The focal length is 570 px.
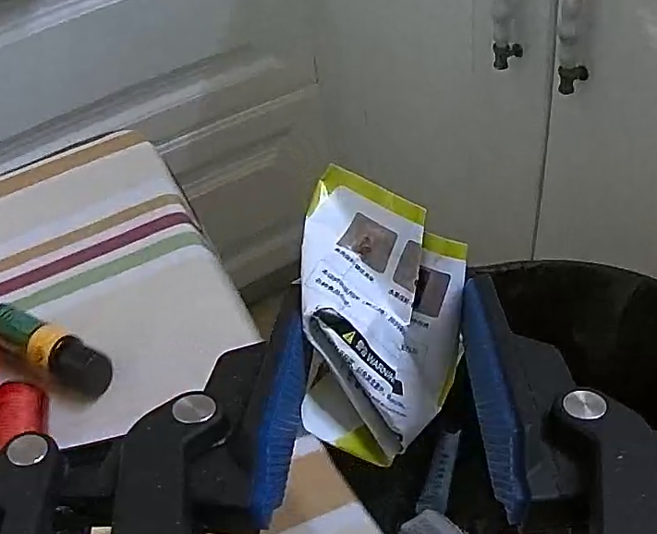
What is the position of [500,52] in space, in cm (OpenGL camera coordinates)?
(15.3, 19.0, -46.4)

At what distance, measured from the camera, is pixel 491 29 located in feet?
1.633

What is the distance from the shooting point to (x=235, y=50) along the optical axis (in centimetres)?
72.3

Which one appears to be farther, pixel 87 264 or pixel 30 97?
pixel 30 97

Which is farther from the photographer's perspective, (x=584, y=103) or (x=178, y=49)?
(x=178, y=49)

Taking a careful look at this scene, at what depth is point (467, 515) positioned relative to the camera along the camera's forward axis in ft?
1.324

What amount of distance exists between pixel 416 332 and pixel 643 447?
0.182 ft

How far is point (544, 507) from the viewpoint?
0.222 ft

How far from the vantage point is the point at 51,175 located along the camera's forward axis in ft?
1.170

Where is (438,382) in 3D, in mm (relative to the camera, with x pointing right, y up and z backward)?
(22, -25, -116)

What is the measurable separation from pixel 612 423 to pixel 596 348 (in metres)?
0.298

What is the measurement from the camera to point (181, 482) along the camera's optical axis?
69 mm

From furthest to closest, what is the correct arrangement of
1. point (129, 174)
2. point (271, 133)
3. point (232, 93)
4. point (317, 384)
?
point (271, 133), point (232, 93), point (129, 174), point (317, 384)

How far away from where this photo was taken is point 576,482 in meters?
0.069

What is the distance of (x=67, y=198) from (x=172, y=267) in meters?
0.113

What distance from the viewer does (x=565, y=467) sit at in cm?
7.1

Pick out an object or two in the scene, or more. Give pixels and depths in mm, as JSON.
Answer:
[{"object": "crumpled white-and-yellow paper packet", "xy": [381, 277], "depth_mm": 117}]

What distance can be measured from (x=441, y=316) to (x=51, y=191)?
31.1cm
